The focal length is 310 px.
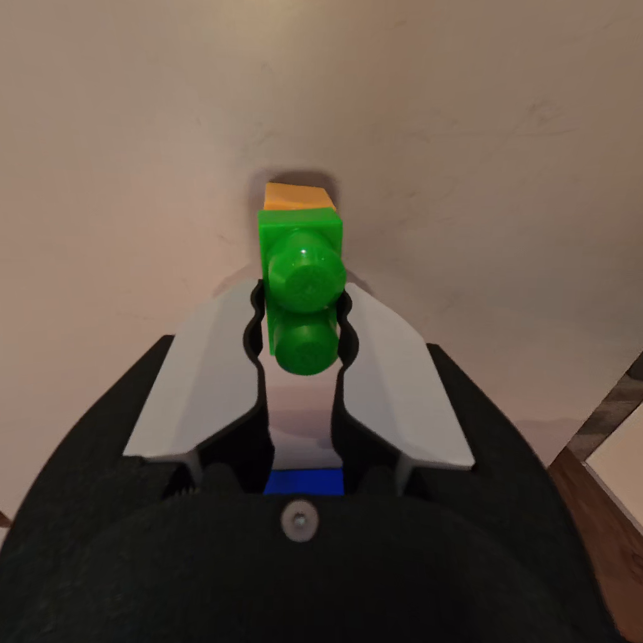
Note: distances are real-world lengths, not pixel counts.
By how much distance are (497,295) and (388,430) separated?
0.616 ft

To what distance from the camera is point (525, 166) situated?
0.558 ft

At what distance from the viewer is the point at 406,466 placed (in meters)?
0.065

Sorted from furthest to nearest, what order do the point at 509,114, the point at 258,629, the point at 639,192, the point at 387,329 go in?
the point at 639,192 → the point at 509,114 → the point at 387,329 → the point at 258,629

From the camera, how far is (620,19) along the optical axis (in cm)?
13.7

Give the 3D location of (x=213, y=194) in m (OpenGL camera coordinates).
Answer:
(-0.058, 0.067, -0.157)

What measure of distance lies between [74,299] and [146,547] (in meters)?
0.191

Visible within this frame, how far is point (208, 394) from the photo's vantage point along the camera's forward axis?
7.4cm

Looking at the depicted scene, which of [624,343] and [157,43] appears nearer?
[157,43]

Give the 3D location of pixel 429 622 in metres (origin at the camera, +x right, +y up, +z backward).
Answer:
(0.014, -0.039, -0.043)

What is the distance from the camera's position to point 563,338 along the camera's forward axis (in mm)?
252

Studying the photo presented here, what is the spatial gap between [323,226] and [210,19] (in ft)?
0.326

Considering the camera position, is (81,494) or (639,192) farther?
(639,192)

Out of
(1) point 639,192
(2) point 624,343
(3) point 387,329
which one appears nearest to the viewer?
(3) point 387,329

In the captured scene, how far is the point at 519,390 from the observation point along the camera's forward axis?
283 mm

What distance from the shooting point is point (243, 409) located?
71 mm

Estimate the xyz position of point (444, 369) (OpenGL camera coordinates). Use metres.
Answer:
(0.033, -0.013, -0.087)

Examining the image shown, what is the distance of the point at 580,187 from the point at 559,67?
0.216ft

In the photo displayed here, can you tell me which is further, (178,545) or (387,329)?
(387,329)

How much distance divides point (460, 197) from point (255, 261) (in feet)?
0.401

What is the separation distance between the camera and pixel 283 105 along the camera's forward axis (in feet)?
0.453

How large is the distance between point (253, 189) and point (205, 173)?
2.5 centimetres

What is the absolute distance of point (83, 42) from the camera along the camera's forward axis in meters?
0.116
